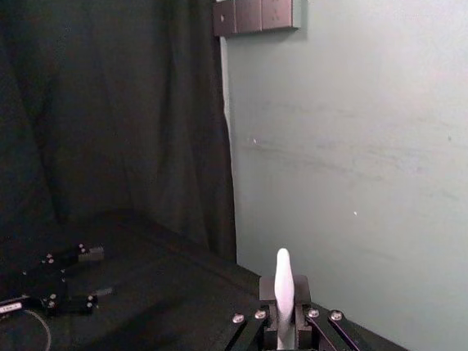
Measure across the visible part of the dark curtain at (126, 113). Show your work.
Real size ~ 49.1 cm
Endpoints: (29, 123), (223, 105)
Apparent size = sqrt((223 - 29)**2 + (123 - 105)**2) = 195 px
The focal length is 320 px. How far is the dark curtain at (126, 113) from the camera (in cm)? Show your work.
Depth = focal length * real size / apparent size = 320 * 49.1 / 195 = 80.6 cm
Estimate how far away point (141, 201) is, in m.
0.974
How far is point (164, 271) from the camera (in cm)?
63.8
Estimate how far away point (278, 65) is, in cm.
84.2
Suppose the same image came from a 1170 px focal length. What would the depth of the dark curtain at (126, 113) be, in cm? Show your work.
Depth = focal length * real size / apparent size = 1170 * 49.1 / 195 = 294.6 cm
